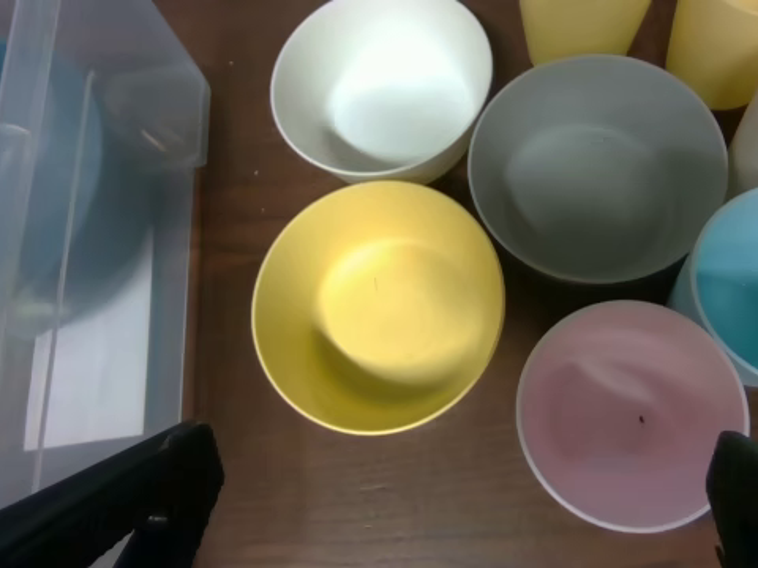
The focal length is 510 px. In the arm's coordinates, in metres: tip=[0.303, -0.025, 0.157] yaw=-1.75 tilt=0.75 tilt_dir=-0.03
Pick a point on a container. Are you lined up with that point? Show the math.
Container: at (73, 294)
Where the gripper would land if lowered vertically: (502, 454)
Offset right in the image ≈ -0.162 m
Offset up in the image ≈ 0.058 m
Image right, in the arm's axes = (cos(yaw), sin(yaw)) = (cos(-1.75), sin(-1.75)) = (-0.178, -0.984)
Image up, in the arm's axes = (-sin(yaw), cos(yaw)) = (0.984, -0.178)
Move = offset right * image right + offset up * image up = -0.162 * (-0.178, -0.984) + 0.058 * (0.984, -0.178) = (0.086, 0.149) m
New position = tip + move = (0.303, -0.025) + (0.086, 0.149) = (0.389, 0.124) m
Distance to move = sqrt(0.086^2 + 0.149^2) = 0.172 m
Lined up (within 0.02 m)? 0.172 >= 0.02, so no
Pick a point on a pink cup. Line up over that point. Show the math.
Pink cup: at (630, 395)
Where the gripper would land if lowered vertically: (502, 454)
Offset right in the image ≈ 0.063 m
Offset up in the image ≈ 0.028 m
Image right, in the arm's axes = (cos(yaw), sin(yaw)) = (cos(-1.75), sin(-1.75)) = (-0.178, -0.984)
Image up, in the arm's axes = (-sin(yaw), cos(yaw)) = (0.984, -0.178)
Move = offset right * image right + offset up * image up = 0.063 * (-0.178, -0.984) + 0.028 * (0.984, -0.178) = (0.016, -0.067) m
New position = tip + move = (0.303, -0.025) + (0.016, -0.067) = (0.319, -0.092) m
Distance to move = sqrt(0.016^2 + (-0.067)^2) = 0.069 m
Already lined up (within 0.02 m)? 0.069 >= 0.02, so no
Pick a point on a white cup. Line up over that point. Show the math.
White cup: at (382, 76)
Where the gripper would land if lowered vertically: (502, 454)
Offset right in the image ≈ -0.070 m
Offset up in the image ≈ 0.221 m
Image right, in the arm's axes = (cos(yaw), sin(yaw)) = (cos(-1.75), sin(-1.75)) = (-0.178, -0.984)
Image up, in the arm's axes = (-sin(yaw), cos(yaw)) = (0.984, -0.178)
Move = offset right * image right + offset up * image up = -0.070 * (-0.178, -0.984) + 0.221 * (0.984, -0.178) = (0.230, 0.030) m
New position = tip + move = (0.303, -0.025) + (0.230, 0.030) = (0.533, 0.005) m
Distance to move = sqrt(0.230^2 + 0.030^2) = 0.232 m
Already lined up (within 0.02 m)? 0.232 >= 0.02, so no
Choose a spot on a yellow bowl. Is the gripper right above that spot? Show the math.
Yellow bowl: at (378, 306)
Where the gripper would land if lowered vertically: (502, 454)
Offset right in the image ≈ -0.065 m
Offset up in the image ≈ 0.075 m
Image right, in the arm's axes = (cos(yaw), sin(yaw)) = (cos(-1.75), sin(-1.75)) = (-0.178, -0.984)
Image up, in the arm's axes = (-sin(yaw), cos(yaw)) = (0.984, -0.178)
Move = offset right * image right + offset up * image up = -0.065 * (-0.178, -0.984) + 0.075 * (0.984, -0.178) = (0.085, 0.051) m
New position = tip + move = (0.303, -0.025) + (0.085, 0.051) = (0.388, 0.026) m
Distance to move = sqrt(0.085^2 + 0.051^2) = 0.099 m
Lined up (within 0.02 m)? 0.099 >= 0.02, so no
